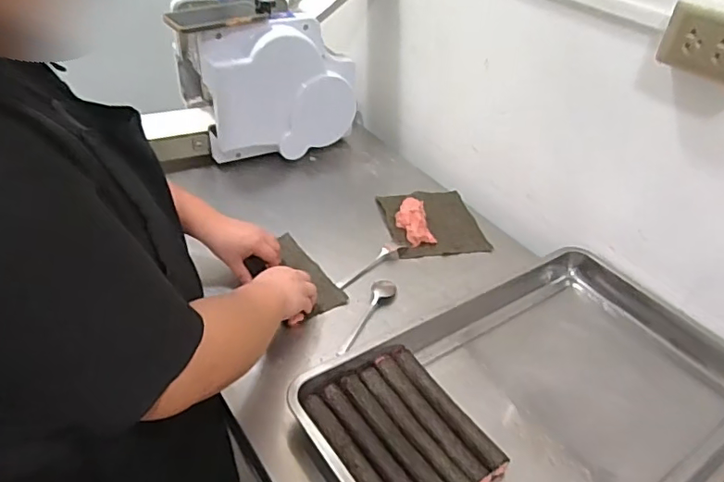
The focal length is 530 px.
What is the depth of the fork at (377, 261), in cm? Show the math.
Edges: (338, 288), (403, 245)
Actual span ≈ 13.4 cm
Span in pixels = √((403 - 338)² + (288 - 245)²) = 78 px
Depth = focal length × actual span / span in pixels = 530 × 13.4 / 78 = 91.1 cm
